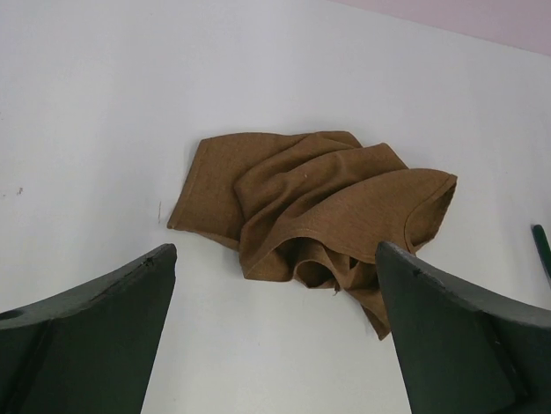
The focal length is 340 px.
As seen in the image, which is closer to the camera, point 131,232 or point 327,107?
point 131,232

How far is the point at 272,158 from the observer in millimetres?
417

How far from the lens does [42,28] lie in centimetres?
41.3

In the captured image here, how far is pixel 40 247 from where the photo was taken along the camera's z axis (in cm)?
34.0

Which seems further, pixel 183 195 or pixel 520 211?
pixel 520 211

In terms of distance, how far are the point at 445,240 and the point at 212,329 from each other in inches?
12.95

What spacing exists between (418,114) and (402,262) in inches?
18.56

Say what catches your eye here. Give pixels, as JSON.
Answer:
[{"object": "napkin", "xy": [319, 198]}]

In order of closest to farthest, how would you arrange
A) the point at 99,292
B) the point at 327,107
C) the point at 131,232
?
the point at 99,292 → the point at 131,232 → the point at 327,107

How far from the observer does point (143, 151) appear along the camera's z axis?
15.59 inches

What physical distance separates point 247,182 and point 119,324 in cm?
31.1

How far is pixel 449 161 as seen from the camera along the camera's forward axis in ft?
1.681

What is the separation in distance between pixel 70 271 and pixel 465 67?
0.664 m

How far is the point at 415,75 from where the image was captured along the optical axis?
1.811 feet

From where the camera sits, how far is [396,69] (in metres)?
0.545

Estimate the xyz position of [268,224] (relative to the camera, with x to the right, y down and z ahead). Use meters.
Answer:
(-0.007, 0.019, 0.377)

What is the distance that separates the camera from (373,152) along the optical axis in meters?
0.436

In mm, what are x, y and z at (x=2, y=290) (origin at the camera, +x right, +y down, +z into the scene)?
(-256, 78, 321)
